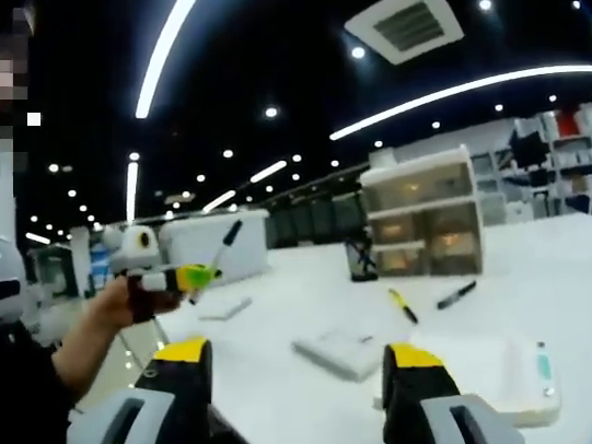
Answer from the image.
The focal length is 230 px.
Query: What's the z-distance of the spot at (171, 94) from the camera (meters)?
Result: It's roughly 2.339 m from the lens.
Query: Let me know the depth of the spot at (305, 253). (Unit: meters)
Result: It's 1.336 m away.
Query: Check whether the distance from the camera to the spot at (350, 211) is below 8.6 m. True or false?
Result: true
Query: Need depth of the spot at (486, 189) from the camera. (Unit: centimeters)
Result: Estimated at 351.3 cm.
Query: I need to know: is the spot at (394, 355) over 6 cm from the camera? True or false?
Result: true
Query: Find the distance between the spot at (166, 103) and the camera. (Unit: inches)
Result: About 97.2 in from the camera.
